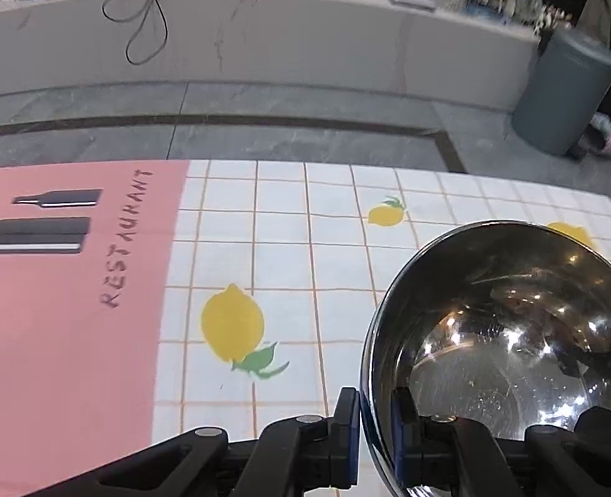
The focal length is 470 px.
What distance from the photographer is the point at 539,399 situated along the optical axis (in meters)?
0.170

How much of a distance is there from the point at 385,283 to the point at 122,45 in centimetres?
120.7

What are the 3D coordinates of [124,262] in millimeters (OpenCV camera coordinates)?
(-148, 9, 358)

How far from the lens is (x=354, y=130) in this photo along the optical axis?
1.248 meters

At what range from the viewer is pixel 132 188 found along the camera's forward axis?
41.6cm

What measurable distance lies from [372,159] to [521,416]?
1041mm

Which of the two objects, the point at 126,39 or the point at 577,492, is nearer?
the point at 577,492

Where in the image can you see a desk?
(279, 221)

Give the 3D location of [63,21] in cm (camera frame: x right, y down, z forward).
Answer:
(-72.8, -66.4, 110.9)

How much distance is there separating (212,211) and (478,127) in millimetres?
1193

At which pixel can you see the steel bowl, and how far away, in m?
(515, 333), 0.182 m

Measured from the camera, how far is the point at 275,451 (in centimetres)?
8.6

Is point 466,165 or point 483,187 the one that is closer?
point 483,187

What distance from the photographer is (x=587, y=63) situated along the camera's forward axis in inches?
42.67

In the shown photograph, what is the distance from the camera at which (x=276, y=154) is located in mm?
1132

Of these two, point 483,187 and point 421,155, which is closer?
point 483,187

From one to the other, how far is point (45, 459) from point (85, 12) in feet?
4.166

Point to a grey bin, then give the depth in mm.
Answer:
(565,90), 1178 mm

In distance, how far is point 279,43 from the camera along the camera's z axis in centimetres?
127.0

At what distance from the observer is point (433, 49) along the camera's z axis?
4.238 feet
